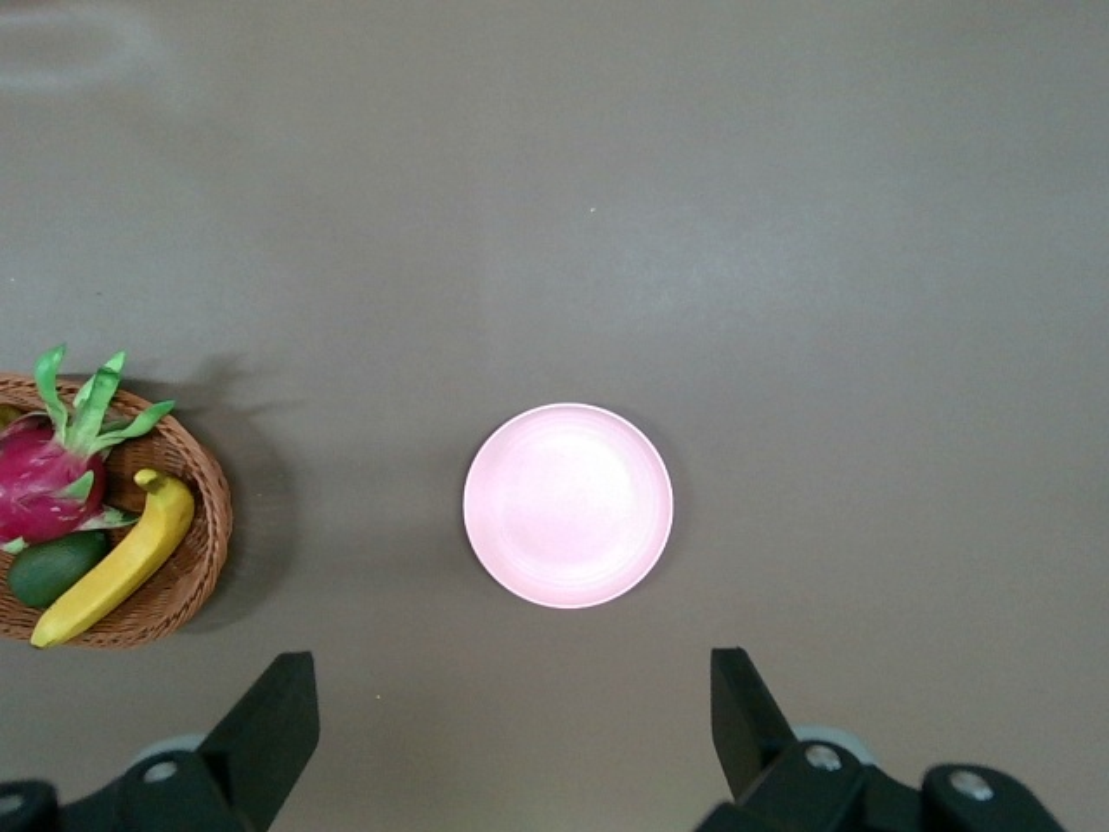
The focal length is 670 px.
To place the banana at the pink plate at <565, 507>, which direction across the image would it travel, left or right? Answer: right
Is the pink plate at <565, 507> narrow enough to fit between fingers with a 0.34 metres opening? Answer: Yes
